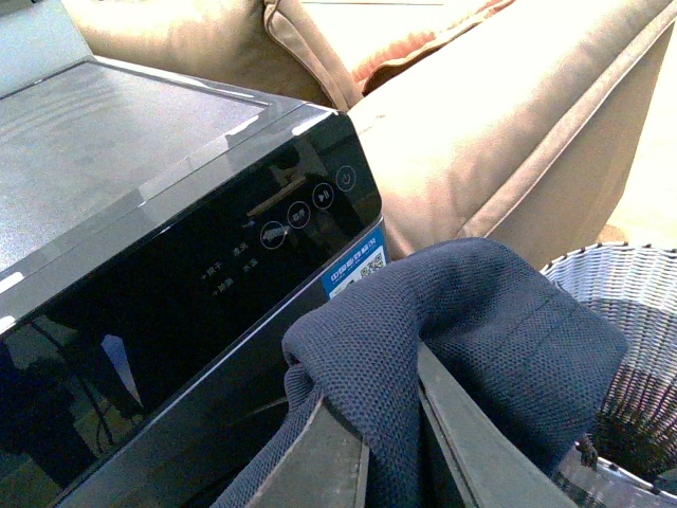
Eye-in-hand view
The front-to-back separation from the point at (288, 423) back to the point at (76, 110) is 366mm.
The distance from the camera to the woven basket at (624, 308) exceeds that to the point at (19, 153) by 373mm.
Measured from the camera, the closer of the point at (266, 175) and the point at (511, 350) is the point at (511, 350).
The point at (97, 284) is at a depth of 212mm.
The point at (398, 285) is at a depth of 93mm.
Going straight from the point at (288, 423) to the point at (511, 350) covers 53mm.
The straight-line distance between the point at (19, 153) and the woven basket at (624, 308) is 909mm.
